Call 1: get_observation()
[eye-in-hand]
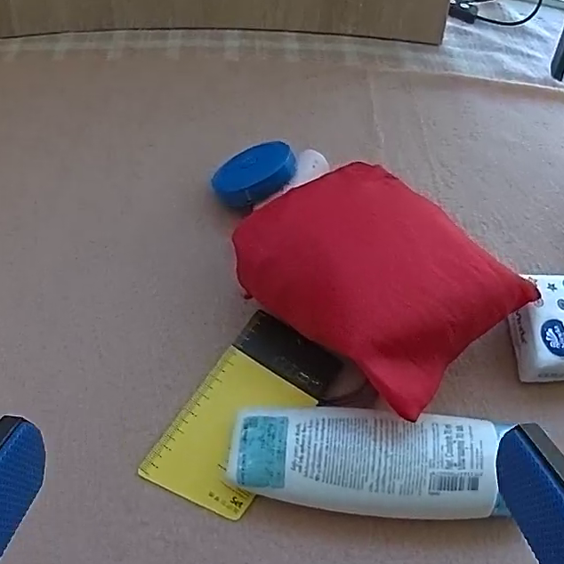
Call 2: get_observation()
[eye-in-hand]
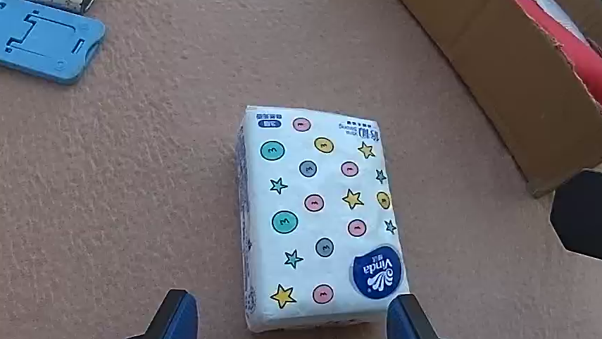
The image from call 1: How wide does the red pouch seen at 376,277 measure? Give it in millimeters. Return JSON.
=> {"answer_mm": 117}
